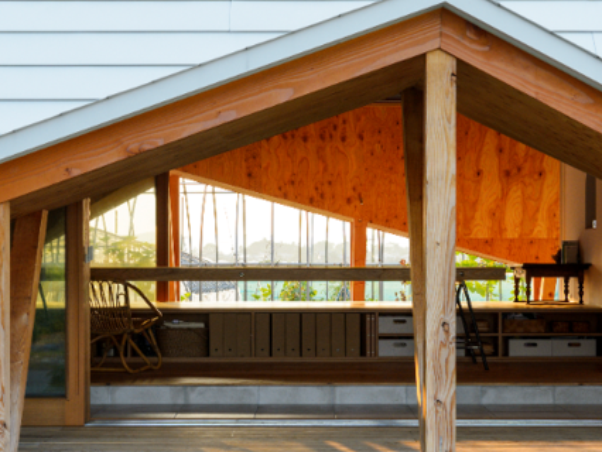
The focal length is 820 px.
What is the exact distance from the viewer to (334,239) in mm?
10636

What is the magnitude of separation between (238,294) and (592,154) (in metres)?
7.48

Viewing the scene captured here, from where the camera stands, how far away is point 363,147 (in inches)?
333

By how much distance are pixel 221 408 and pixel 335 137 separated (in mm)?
3956

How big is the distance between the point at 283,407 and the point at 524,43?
9.97 ft

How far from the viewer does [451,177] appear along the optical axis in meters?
3.25

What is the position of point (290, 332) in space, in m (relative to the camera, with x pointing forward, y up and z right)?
(6.83, -0.89, -0.09)

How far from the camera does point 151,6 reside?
3.43 m

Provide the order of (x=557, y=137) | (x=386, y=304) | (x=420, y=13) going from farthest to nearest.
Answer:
(x=386, y=304), (x=557, y=137), (x=420, y=13)

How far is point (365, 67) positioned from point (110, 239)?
428 centimetres

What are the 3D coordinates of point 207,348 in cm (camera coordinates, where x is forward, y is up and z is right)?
(690, -103, -79)

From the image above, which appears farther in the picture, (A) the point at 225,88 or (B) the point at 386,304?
(B) the point at 386,304

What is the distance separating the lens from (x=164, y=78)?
3.19 metres

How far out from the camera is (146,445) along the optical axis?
4155 millimetres

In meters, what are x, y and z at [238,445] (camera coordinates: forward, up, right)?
(4.14, -1.11, -0.32)

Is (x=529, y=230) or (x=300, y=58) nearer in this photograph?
(x=300, y=58)

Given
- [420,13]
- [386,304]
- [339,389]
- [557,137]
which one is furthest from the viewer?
[386,304]

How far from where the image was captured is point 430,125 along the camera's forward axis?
326cm

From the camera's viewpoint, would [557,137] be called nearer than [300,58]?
No

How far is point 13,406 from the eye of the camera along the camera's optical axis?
11.6 ft

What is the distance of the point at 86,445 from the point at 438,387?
1.91 meters

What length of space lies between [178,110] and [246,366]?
354cm

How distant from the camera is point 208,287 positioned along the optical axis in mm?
10828
